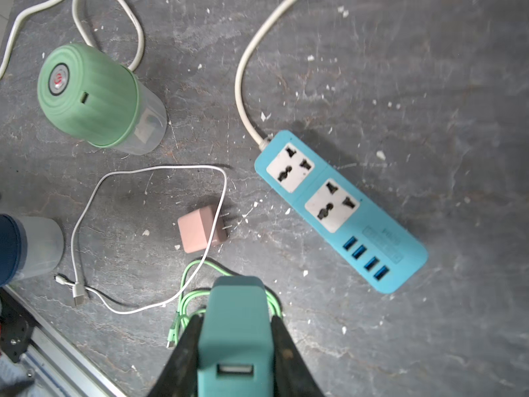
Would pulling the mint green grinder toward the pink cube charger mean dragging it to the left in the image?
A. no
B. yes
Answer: A.
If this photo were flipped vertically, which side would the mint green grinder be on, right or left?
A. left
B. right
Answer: A.
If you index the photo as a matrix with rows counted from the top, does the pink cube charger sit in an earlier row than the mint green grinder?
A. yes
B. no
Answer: B.
